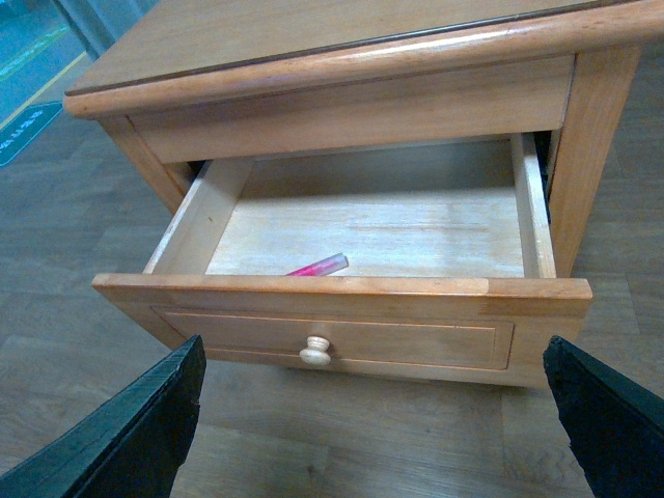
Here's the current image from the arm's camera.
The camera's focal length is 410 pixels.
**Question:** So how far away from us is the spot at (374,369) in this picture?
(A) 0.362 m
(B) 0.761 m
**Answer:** (A) 0.362 m

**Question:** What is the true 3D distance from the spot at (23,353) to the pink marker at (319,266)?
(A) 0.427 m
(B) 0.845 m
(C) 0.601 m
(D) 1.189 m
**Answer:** (B) 0.845 m

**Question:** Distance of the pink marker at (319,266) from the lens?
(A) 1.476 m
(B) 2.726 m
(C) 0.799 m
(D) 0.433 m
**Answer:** (D) 0.433 m

